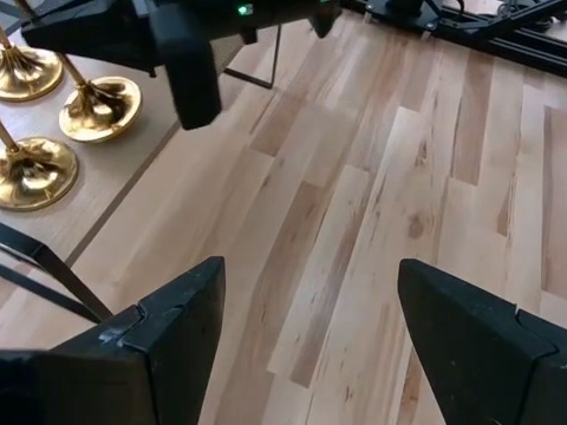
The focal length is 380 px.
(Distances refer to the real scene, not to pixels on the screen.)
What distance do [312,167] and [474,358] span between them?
441 mm

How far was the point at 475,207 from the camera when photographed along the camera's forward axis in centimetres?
49.9

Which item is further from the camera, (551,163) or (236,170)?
(551,163)

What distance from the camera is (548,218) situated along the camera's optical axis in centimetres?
50.1

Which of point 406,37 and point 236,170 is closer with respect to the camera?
point 236,170

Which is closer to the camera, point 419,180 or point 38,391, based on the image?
point 38,391

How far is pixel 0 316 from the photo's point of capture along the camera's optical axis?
0.369 metres

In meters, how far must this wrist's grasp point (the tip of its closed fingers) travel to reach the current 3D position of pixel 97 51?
0.222

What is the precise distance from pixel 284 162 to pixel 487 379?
0.446 m

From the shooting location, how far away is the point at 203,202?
18.11 inches

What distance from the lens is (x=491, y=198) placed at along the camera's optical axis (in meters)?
0.509

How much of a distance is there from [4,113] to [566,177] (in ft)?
2.211

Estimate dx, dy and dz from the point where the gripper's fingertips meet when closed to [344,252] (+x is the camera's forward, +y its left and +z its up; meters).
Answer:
(0.336, -0.062, -0.026)

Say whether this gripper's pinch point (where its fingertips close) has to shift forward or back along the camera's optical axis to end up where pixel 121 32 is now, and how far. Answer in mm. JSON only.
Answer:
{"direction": "forward", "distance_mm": 125}

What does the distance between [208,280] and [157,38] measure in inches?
5.82

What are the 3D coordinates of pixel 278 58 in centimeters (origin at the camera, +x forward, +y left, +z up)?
(60.8, 0.9, 24.5)

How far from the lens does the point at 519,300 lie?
437 mm

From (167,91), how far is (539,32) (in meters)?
0.701

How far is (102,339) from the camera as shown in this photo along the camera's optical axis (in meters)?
0.062

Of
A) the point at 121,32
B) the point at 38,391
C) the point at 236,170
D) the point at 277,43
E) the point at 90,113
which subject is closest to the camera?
the point at 38,391

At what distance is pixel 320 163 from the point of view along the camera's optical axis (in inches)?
20.02

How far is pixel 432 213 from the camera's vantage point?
487 millimetres

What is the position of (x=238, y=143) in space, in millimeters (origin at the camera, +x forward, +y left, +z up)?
(512, 61, 92)

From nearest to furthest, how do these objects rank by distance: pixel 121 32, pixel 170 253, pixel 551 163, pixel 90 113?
pixel 121 32, pixel 90 113, pixel 170 253, pixel 551 163

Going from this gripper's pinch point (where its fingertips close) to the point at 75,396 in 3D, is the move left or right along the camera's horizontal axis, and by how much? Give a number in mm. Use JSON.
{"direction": "left", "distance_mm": 31}

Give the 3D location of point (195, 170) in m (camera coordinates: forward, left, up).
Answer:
(0.482, 0.111, 0.053)

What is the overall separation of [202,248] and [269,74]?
30.3cm
